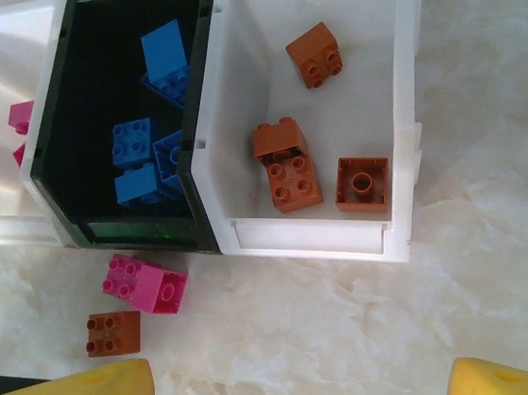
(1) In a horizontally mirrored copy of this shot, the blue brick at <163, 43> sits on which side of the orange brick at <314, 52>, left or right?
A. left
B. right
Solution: B
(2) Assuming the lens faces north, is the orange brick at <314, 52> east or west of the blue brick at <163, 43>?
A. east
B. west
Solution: A
